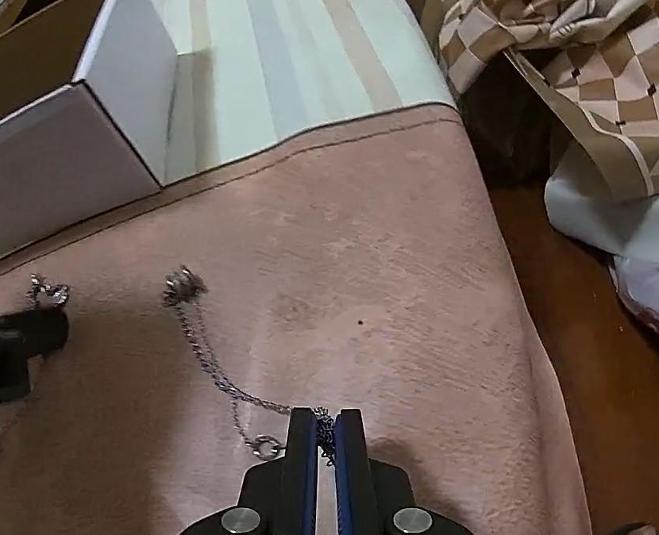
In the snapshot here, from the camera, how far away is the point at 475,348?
0.151 metres

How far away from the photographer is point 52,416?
169 mm

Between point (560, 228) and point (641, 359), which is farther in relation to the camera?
point (560, 228)

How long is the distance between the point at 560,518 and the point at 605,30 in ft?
1.934

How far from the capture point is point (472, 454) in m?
0.134

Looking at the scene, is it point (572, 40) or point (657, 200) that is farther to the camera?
point (572, 40)

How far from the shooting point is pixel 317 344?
162 millimetres

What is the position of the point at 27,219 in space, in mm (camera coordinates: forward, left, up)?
(207, 148, 26)

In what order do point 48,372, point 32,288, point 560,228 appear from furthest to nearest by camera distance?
point 560,228 → point 32,288 → point 48,372

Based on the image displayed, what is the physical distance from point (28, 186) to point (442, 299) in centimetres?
18.3

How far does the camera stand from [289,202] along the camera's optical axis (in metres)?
0.194

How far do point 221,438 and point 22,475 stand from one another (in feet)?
0.309

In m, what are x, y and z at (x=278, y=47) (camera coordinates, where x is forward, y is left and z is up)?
(0.250, 0.028, 0.122)

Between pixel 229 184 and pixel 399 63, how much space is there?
0.102 m

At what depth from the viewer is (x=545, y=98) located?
46.0 cm

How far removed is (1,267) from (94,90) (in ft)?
0.403

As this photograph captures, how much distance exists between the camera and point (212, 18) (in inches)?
11.19

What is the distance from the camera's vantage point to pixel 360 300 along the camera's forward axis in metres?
0.167

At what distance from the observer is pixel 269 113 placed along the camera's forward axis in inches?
8.80

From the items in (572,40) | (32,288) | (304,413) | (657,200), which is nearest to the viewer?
(304,413)

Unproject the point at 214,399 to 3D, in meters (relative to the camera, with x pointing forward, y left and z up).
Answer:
(0.159, 0.039, -0.045)

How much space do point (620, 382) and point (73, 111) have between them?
0.622 meters

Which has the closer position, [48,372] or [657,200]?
[48,372]
